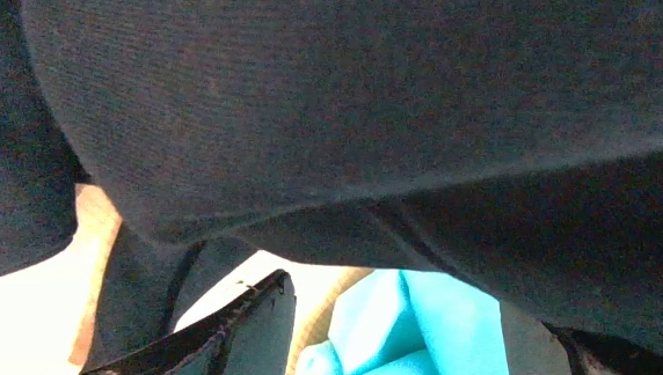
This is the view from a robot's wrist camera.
pixel <46, 320> depth value: 174 mm
pixel <106, 304> depth value: 174 mm
pixel <57, 313> depth value: 175 mm
pixel <238, 263> depth value: 197 mm
pixel <184, 365> depth value: 80 mm
